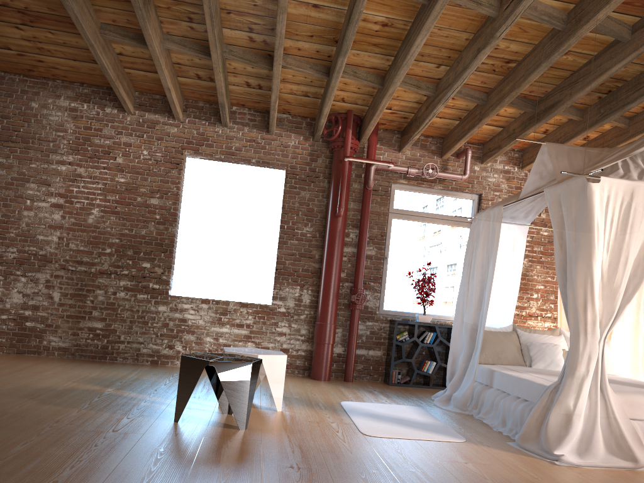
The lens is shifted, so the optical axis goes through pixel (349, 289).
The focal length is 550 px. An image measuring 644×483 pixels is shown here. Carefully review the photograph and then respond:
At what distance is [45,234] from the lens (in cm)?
674

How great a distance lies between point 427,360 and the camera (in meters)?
7.20

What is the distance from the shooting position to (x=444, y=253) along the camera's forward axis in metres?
7.66

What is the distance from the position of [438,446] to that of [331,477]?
125cm

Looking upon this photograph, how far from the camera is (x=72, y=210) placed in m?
6.79

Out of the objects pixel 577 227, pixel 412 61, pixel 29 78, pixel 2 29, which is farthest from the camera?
pixel 29 78

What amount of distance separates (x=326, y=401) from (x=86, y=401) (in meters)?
2.17

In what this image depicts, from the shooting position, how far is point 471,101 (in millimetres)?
6124

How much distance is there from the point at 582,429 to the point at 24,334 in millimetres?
6234

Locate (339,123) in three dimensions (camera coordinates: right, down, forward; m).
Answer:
(-0.13, -2.06, 6.88)

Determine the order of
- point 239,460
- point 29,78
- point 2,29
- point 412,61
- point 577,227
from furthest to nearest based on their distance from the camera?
1. point 29,78
2. point 2,29
3. point 412,61
4. point 577,227
5. point 239,460

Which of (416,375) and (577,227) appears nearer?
(577,227)

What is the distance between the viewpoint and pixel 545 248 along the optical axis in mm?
7805

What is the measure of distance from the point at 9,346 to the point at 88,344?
35.3 inches

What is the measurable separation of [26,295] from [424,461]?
17.9 ft

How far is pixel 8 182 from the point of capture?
669 cm

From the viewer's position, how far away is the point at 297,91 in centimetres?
651

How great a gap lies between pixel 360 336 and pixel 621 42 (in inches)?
172

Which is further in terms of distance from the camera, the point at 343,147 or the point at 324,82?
the point at 343,147

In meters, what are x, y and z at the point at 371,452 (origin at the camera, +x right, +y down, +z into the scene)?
(0.15, 1.09, 3.72)

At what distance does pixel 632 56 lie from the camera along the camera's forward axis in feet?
15.2

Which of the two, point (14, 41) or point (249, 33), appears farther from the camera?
point (14, 41)

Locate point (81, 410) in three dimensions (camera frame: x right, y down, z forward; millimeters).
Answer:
(-1986, 897, 4115)
